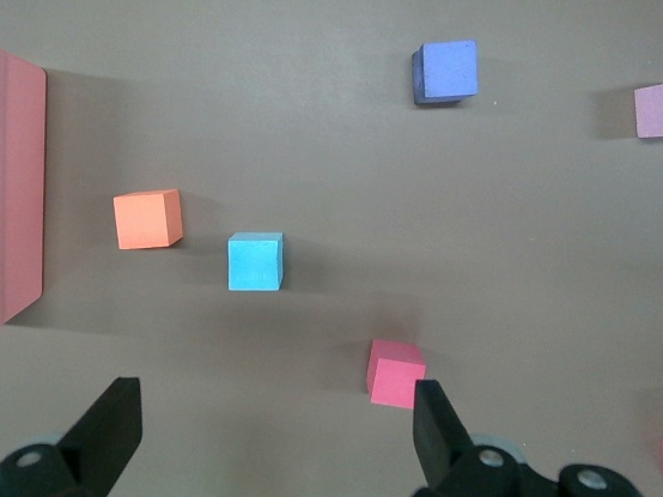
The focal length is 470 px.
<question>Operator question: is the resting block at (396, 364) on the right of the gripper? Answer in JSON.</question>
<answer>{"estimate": true}</answer>
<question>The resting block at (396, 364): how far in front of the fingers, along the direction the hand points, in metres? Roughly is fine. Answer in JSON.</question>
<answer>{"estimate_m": 0.38}</answer>
